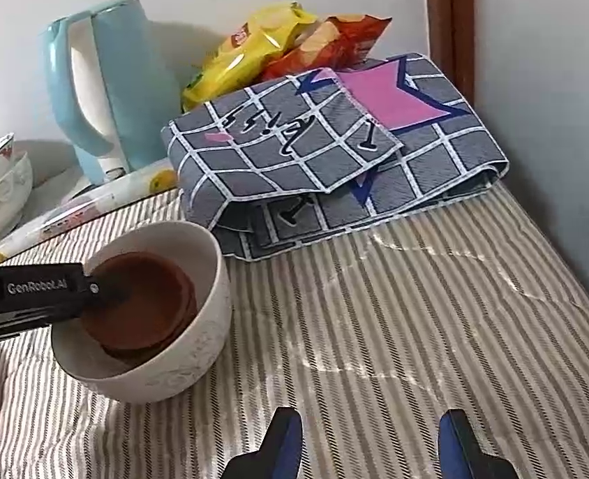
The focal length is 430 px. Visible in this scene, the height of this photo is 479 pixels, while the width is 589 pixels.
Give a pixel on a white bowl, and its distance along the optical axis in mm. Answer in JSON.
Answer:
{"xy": [195, 352], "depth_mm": 218}

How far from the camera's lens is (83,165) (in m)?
0.48

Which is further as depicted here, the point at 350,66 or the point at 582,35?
the point at 350,66

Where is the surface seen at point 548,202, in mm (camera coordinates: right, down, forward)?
(300, -54, 451)

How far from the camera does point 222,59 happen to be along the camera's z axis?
18.67 inches

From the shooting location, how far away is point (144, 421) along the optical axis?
0.24 metres

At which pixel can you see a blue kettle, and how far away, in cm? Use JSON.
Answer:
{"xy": [104, 87], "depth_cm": 40.3}

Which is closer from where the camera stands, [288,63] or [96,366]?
[96,366]

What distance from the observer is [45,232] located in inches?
16.85

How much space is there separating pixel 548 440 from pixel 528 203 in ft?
1.31

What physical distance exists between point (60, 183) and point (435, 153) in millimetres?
500

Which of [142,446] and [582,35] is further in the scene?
[582,35]

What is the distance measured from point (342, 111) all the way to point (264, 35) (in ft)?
0.53

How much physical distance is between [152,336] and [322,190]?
16.6 centimetres

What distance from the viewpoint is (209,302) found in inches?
8.57

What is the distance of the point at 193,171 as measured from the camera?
327mm

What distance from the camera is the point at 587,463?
0.16 metres

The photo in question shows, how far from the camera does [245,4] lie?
1.685ft

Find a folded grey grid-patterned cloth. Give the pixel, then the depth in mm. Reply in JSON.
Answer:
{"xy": [334, 150], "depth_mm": 355}

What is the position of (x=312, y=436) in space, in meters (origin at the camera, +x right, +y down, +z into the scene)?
(0.008, 0.104, 0.211)
